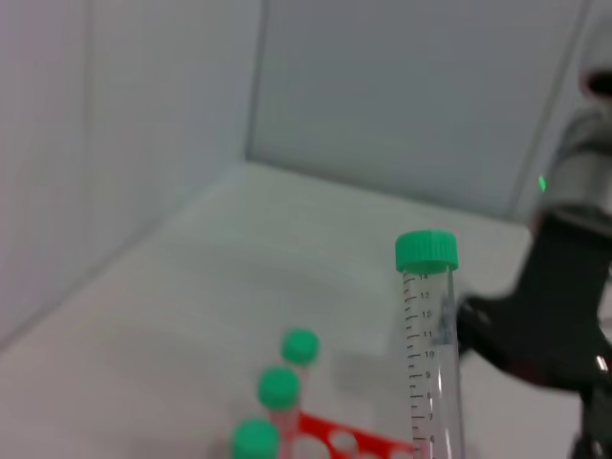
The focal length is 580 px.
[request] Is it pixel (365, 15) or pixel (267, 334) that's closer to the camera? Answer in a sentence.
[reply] Comparing how far pixel (365, 15) and pixel (267, 334) are from the camera, the nearer is pixel (267, 334).
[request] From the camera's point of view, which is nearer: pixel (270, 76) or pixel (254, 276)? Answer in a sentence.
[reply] Between pixel (270, 76) and pixel (254, 276), the one that comes first in depth is pixel (254, 276).
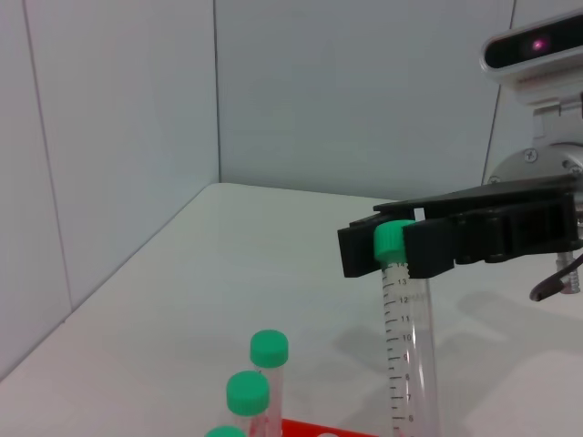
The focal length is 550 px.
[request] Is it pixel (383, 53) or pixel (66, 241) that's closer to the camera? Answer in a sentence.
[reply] Comparing how far pixel (383, 53) and pixel (66, 241) are from the camera, the nearer is pixel (66, 241).
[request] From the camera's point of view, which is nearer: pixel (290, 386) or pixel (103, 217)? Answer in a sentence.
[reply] Between pixel (290, 386) and pixel (103, 217), the one that comes first in depth is pixel (290, 386).
